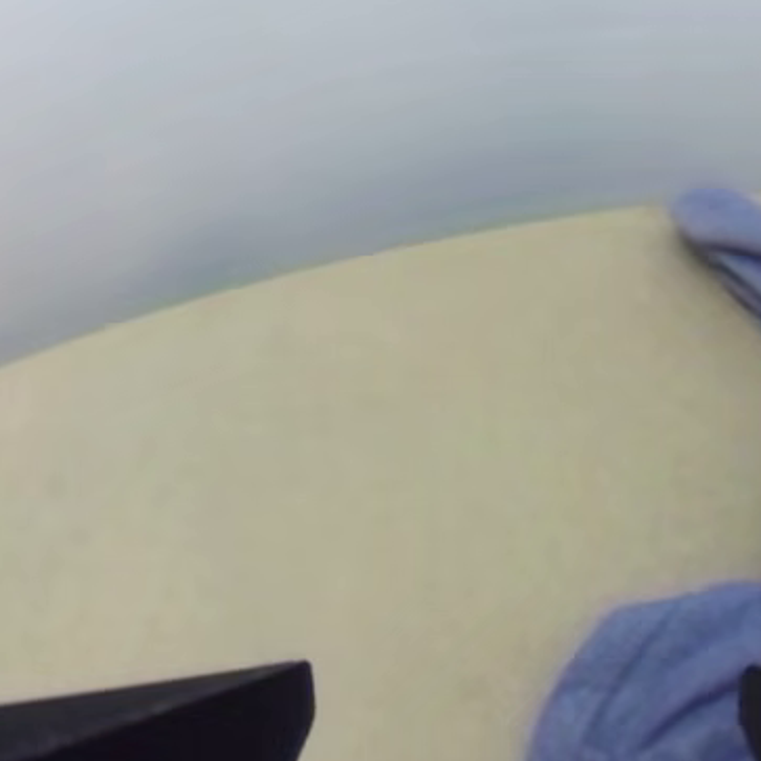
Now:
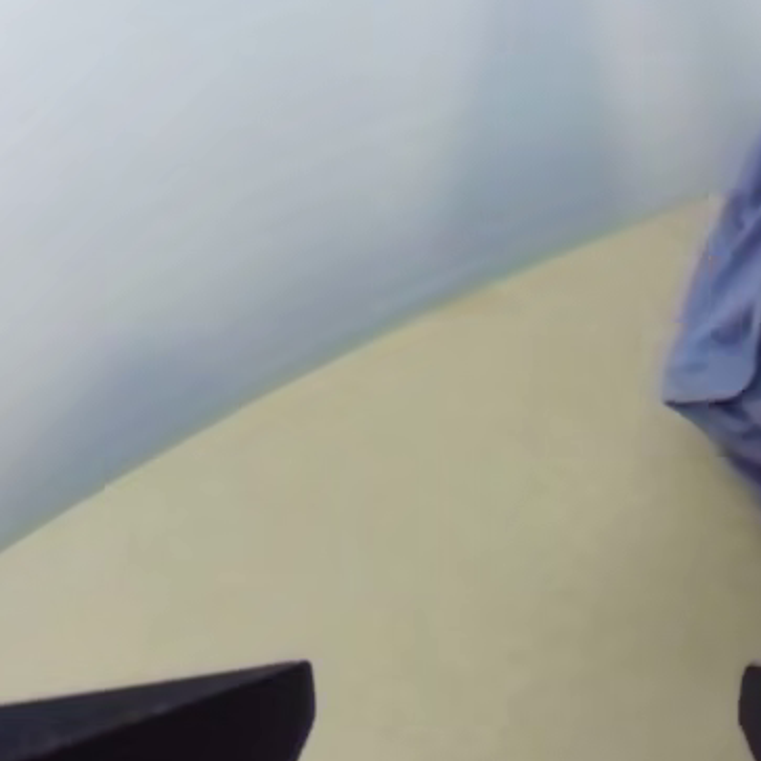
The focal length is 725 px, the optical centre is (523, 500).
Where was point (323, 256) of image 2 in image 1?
[532, 135]
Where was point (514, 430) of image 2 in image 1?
[712, 324]
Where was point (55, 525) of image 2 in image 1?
[207, 304]
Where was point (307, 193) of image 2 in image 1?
[536, 70]
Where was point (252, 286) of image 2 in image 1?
[458, 141]
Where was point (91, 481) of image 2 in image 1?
[235, 287]
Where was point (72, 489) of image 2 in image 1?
[213, 291]
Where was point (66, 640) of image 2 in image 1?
[199, 408]
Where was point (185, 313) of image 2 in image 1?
[385, 147]
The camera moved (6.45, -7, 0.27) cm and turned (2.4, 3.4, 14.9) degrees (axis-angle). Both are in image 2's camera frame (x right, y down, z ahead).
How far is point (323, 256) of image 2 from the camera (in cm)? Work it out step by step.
Match in image 1: (532, 135)
Lens distortion: too large to triangulate
Depth ≈ 56.8 cm
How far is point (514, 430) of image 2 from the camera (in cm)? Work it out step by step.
Match in image 1: (712, 324)
Lens distortion: too large to triangulate
Depth ≈ 42.3 cm
